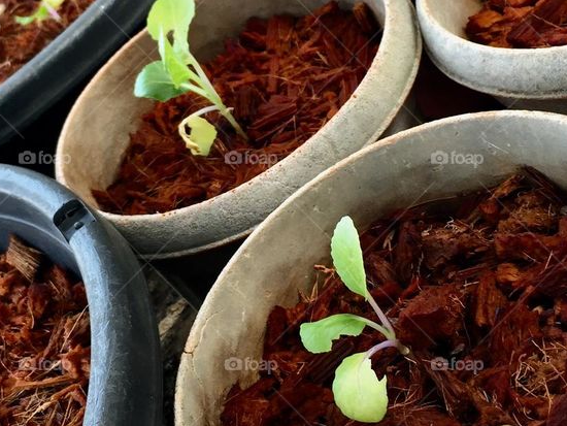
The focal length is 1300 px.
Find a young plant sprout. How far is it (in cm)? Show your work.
Pixel: (326, 330)
Edges: (342, 217), (363, 423)
Size in pixels = sqrt((363 - 342)^2 + (423 - 217)^2) = 207 px
Physical size: about 7.9 cm
Distance = focal length * physical size / size in pixels = 1300 * 7.9 / 207 = 49.6 cm
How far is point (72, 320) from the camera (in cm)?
58.4
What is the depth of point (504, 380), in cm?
49.2
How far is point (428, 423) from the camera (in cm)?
49.2
